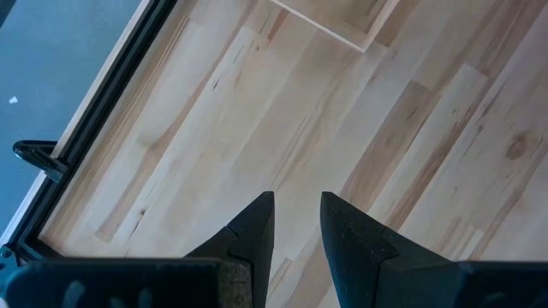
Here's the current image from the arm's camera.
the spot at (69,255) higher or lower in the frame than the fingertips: lower
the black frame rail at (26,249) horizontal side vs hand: left
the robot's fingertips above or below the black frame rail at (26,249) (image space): above
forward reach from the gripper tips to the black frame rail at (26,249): 20.7 cm
